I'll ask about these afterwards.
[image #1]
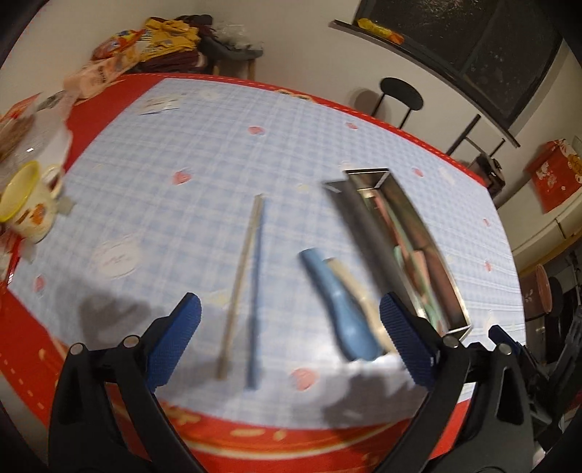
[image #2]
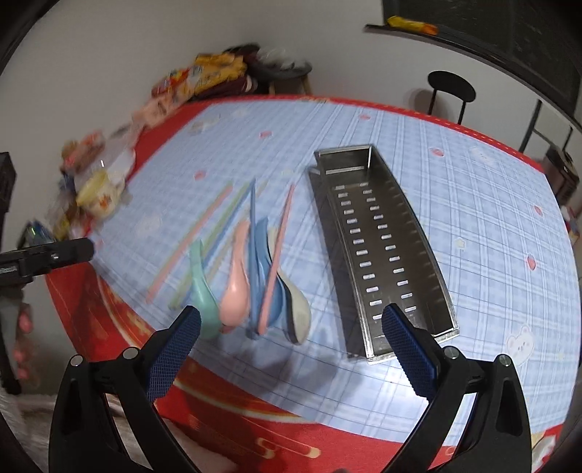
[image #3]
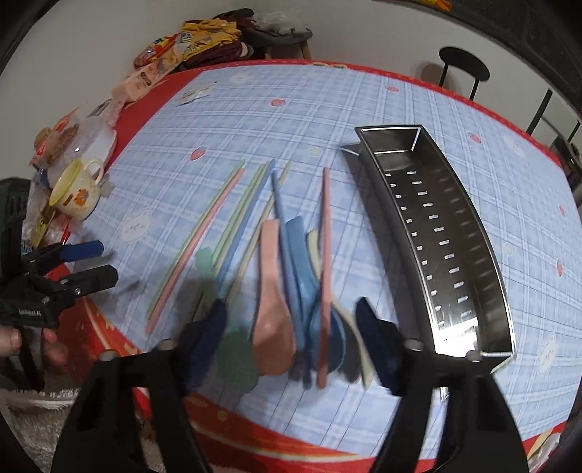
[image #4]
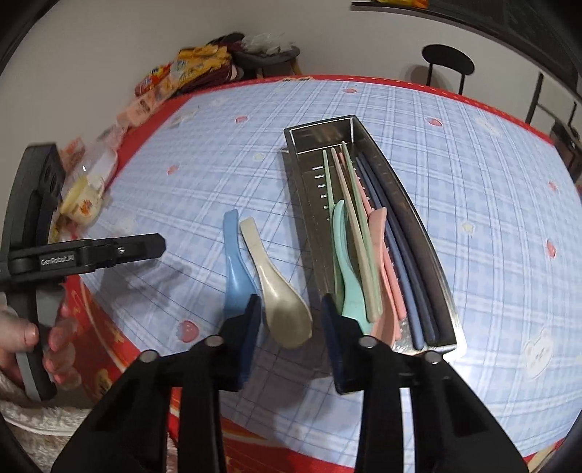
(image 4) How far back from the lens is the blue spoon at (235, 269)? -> ~20.9 cm
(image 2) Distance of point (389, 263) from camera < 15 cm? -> no
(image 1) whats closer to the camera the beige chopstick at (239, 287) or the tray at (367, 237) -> the beige chopstick
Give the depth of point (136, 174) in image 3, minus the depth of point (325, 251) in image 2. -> 4.0 cm
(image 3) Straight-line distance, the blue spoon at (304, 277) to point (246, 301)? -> ~6.1 cm
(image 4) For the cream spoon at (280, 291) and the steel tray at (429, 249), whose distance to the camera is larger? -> the cream spoon
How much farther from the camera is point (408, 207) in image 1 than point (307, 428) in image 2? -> 14.4 cm
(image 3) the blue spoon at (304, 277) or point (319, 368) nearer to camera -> point (319, 368)
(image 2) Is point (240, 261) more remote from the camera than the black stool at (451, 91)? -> no
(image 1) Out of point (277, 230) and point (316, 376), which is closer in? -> point (316, 376)
